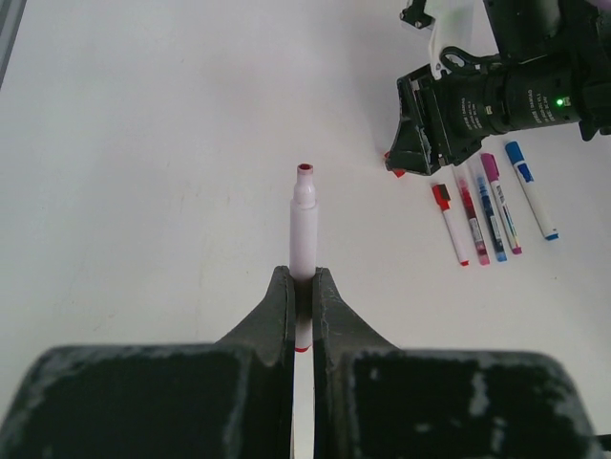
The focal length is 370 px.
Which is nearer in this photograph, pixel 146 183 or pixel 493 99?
pixel 493 99

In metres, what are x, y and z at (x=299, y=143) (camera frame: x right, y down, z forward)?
(-0.011, -0.105, 0.452)

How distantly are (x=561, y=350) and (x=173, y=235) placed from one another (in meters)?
0.462

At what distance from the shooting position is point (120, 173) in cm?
39.6

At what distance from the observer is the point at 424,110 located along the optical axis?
354mm

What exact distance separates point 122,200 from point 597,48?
0.419m

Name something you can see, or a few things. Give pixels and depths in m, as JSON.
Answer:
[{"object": "uncapped red pen", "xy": [303, 215], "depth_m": 0.114}, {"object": "table", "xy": [144, 143], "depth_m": 0.412}]

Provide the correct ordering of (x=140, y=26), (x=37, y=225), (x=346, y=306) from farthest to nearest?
(x=140, y=26), (x=37, y=225), (x=346, y=306)

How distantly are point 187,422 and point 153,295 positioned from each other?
1.191 feet

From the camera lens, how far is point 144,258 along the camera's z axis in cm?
37.2

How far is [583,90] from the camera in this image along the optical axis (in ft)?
0.826

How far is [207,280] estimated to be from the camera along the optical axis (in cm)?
37.7

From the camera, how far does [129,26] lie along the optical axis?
1.506 ft

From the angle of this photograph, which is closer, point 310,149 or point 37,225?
point 37,225

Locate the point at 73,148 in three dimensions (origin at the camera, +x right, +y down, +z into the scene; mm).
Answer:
(-251, -87, 394)

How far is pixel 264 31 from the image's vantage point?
49.9cm

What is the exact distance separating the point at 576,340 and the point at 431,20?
39.9cm

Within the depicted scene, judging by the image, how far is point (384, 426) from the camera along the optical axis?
3.1cm
